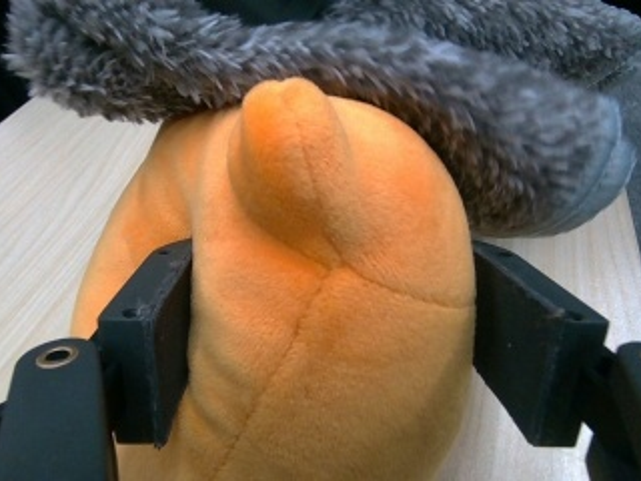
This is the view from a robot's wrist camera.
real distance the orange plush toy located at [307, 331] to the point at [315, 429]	1.7 cm
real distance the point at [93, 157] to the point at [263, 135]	35.6 cm
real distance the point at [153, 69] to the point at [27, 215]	29.6 cm
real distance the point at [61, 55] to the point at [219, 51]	3.5 cm
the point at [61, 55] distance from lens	9.3 cm
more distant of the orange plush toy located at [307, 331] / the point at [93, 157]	the point at [93, 157]
